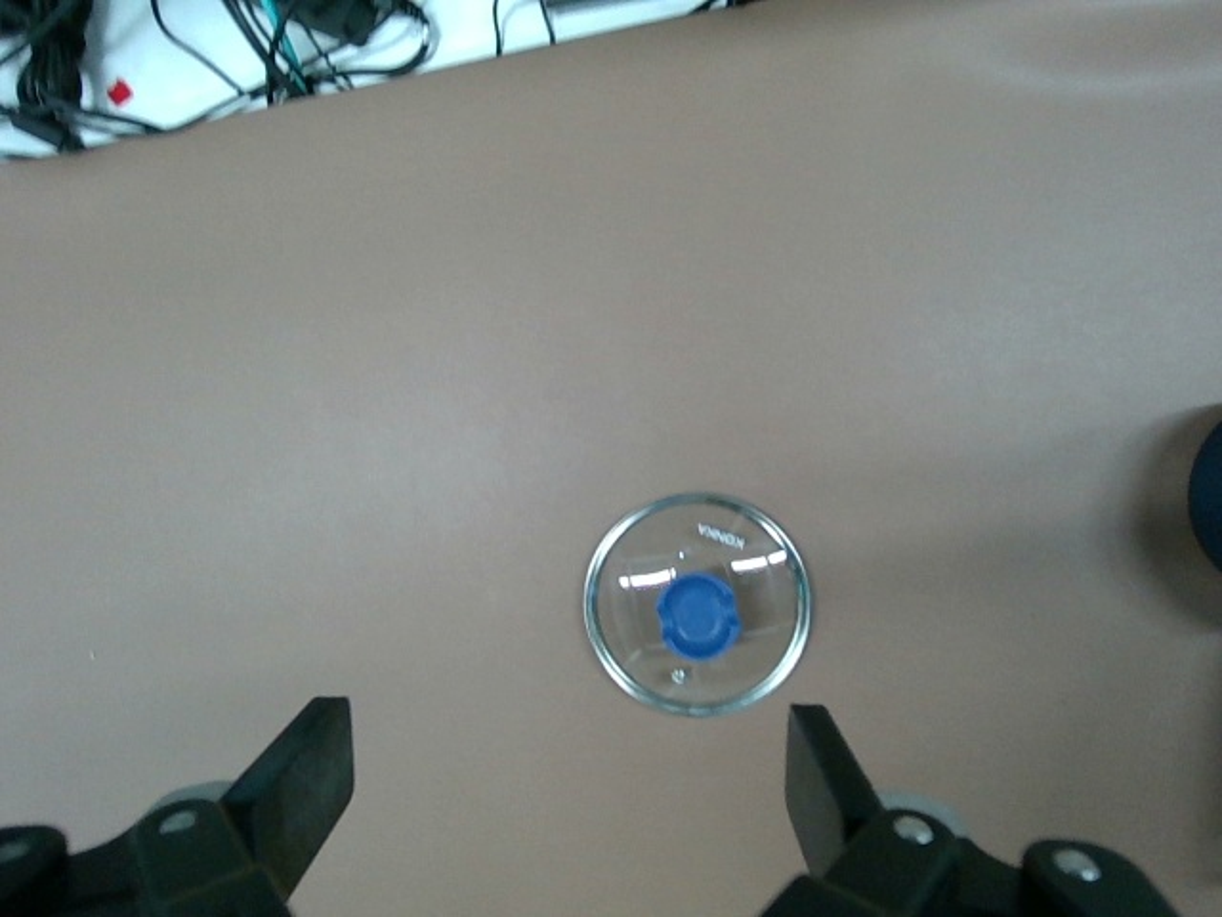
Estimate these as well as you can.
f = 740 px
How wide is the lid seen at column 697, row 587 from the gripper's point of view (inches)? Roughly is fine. About 7 inches
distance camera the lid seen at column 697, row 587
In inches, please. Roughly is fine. About 21 inches
